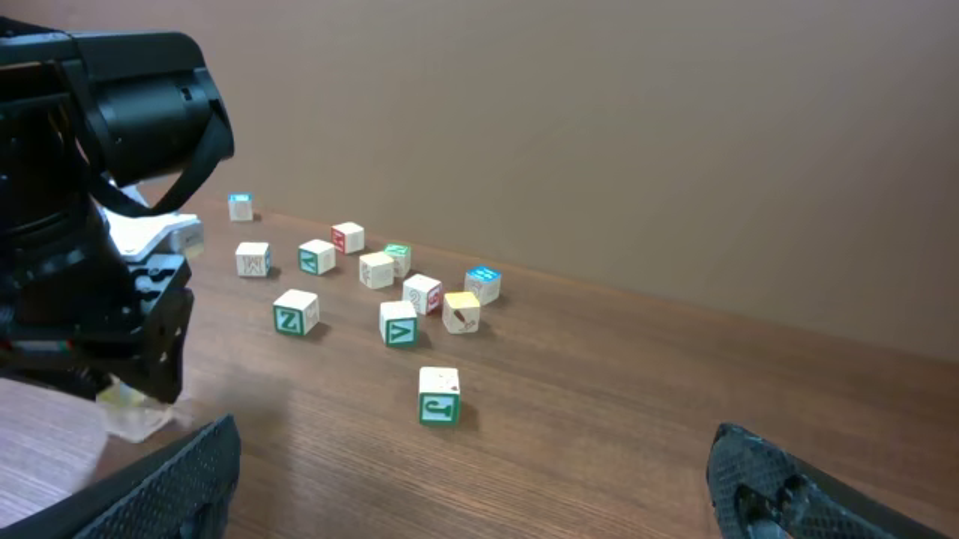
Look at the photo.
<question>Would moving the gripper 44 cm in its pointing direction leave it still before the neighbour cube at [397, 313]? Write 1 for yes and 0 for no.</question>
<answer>0</answer>
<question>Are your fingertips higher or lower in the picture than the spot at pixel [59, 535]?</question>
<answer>higher</answer>
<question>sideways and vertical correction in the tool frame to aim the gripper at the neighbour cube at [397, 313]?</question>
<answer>7.2 cm to the left, 15.1 cm down</answer>
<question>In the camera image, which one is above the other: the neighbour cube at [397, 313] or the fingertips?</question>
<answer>the neighbour cube at [397, 313]</answer>
